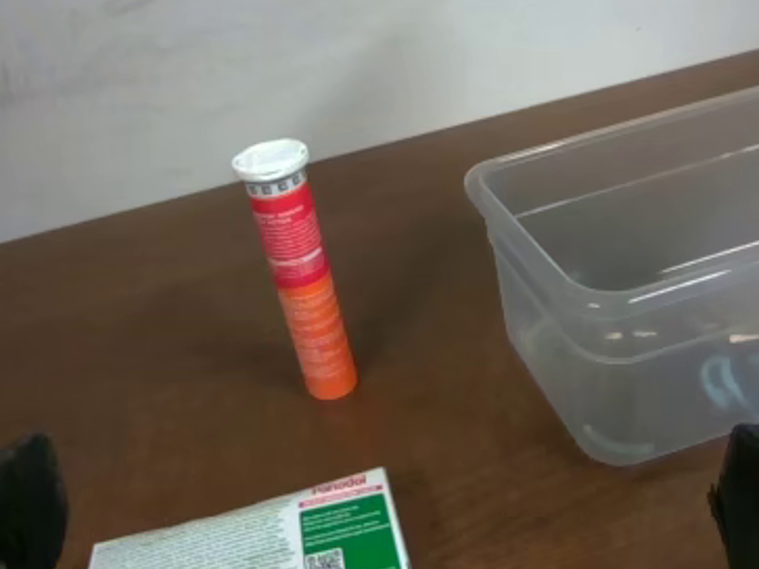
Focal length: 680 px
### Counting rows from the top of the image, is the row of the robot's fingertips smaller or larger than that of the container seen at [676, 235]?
larger

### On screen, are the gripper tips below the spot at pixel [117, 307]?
yes

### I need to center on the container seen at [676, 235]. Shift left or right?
right

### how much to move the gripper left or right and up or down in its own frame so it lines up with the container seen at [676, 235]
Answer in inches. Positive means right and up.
[6, -4]

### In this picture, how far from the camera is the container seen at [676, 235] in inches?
15

